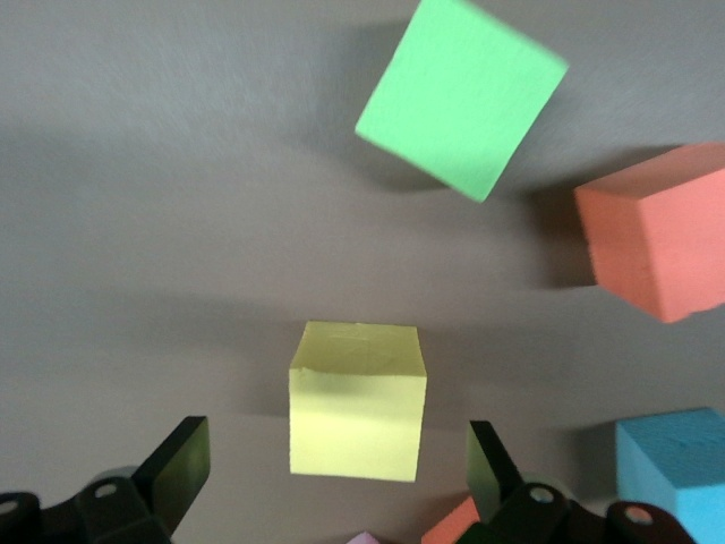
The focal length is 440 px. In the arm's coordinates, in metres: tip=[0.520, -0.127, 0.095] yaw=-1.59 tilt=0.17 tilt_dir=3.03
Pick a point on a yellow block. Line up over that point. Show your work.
Yellow block: pixel (359, 399)
Where the gripper would land: (345, 387)
Offset right in the image ≈ 0.006 m
Offset up in the image ≈ -0.006 m
Image right, in the arm's axes = (cos(yaw), sin(yaw)) = (cos(-1.59), sin(-1.59)) = (-0.019, -1.000)
Image up, in the arm's axes = (-sin(yaw), cos(yaw)) = (1.000, -0.019)
Move = offset right × image right + offset up × image up = 0.006 × (-0.019, -1.000) + (-0.006) × (1.000, -0.019) = (-0.006, -0.006) m
Goal = tip + move = (0.520, -0.127) + (-0.006, -0.006) = (0.514, -0.133) m
Length of the move = √((-0.006)² + (-0.006)²) = 0.008 m
Already lined up (within 0.02 m)? 0.008 < 0.02, so yes
